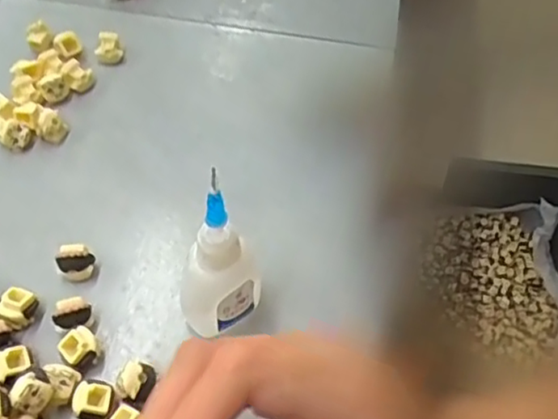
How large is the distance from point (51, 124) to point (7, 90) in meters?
0.04

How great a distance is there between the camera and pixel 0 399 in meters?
0.24

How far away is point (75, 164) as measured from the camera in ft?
1.10

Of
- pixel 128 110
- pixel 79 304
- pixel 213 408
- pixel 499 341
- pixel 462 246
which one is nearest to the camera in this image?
pixel 213 408

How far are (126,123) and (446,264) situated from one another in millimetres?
775

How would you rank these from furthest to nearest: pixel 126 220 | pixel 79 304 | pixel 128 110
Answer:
1. pixel 128 110
2. pixel 126 220
3. pixel 79 304

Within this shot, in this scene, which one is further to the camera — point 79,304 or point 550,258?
point 550,258

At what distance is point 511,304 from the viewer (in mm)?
978

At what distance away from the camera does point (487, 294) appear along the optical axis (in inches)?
39.01

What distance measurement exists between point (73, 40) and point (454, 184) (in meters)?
0.79

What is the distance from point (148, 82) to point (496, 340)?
754 millimetres

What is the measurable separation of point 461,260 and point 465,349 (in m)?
0.16

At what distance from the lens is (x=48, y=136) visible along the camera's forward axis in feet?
1.11

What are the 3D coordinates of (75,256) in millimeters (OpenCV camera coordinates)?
(-91, 21, 287)

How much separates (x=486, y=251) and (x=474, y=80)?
1.559 feet

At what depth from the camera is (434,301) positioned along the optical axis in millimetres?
995

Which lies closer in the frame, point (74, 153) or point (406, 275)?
point (74, 153)

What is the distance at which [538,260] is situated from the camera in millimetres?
1010

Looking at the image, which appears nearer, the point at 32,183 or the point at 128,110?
the point at 32,183

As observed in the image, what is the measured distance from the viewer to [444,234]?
106.6cm

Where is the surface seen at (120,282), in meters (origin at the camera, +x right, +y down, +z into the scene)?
(-0.074, 0.034, 0.298)

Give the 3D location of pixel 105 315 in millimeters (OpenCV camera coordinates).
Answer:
(-78, 48, 290)

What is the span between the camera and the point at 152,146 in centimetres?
34.5
